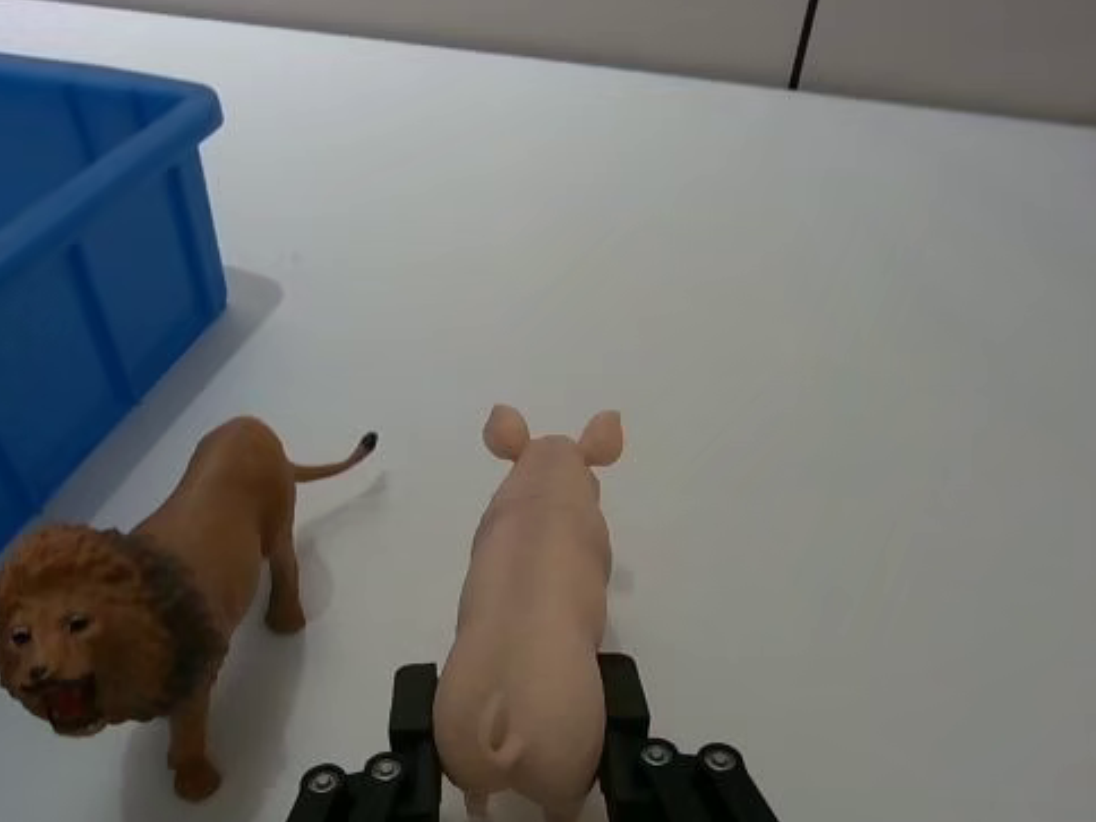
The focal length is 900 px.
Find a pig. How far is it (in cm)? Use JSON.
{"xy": [521, 694], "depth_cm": 15.1}
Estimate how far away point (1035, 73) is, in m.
0.40
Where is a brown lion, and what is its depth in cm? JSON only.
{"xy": [114, 621], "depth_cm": 14.0}
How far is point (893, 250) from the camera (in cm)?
32.6
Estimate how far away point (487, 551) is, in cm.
17.3
